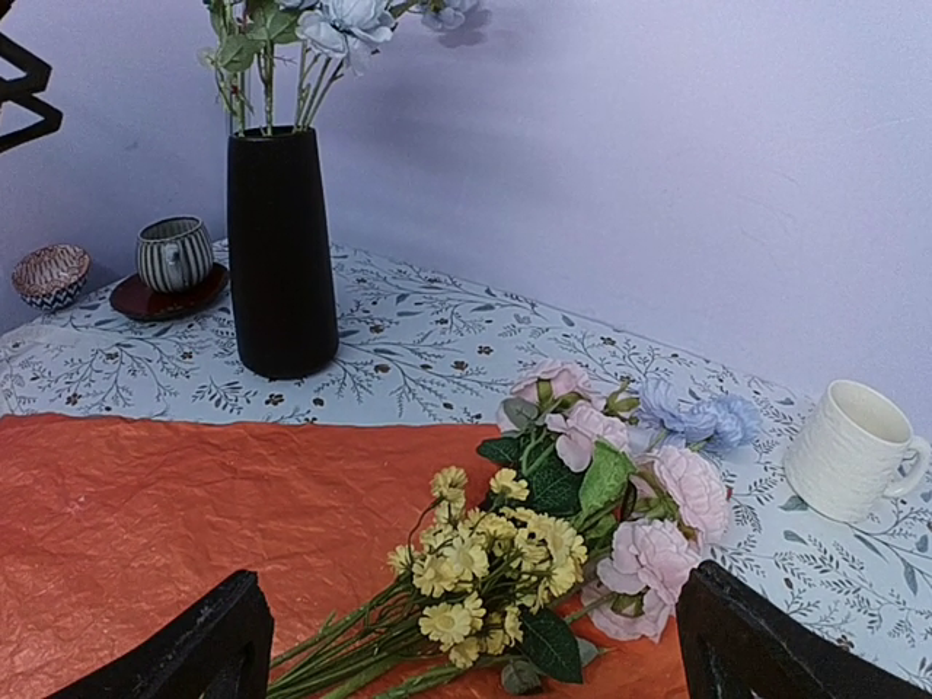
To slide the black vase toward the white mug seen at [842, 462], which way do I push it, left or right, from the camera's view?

Right.

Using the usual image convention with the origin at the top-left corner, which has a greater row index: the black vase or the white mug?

The white mug.

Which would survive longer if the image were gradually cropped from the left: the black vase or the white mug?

The white mug.

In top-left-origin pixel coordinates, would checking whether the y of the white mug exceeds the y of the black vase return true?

Yes.

